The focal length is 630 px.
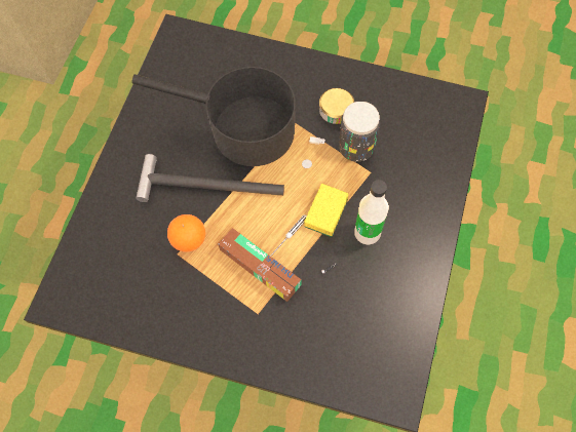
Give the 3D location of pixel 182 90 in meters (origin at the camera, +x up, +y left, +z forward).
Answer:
(0.279, 0.235, 1.430)

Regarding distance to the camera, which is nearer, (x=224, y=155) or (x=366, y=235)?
(x=366, y=235)

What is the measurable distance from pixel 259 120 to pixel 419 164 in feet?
1.308

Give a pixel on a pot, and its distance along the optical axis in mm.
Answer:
[243,113], 1546 mm

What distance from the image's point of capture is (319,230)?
4.609 feet

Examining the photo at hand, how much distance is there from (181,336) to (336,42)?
1.540 m

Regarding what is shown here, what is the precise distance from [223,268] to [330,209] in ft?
0.883

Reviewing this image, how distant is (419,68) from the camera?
243.2 cm

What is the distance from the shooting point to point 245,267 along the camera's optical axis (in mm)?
1365

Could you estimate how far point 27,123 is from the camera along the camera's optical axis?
2365 mm

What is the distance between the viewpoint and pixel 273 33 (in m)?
2.511

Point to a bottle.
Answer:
(372, 213)

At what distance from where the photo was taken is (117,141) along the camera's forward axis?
5.008 feet

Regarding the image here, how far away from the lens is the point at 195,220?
136.9cm

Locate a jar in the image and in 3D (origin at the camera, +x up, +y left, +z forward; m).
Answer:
(358,131), at (0.183, -0.154, 1.370)

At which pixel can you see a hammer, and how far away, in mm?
[197,183], 1450 mm

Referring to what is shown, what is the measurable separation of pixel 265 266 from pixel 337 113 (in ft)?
1.374

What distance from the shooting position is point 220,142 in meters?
1.448

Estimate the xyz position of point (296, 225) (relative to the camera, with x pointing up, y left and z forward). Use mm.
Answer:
(-21, -19, 1415)
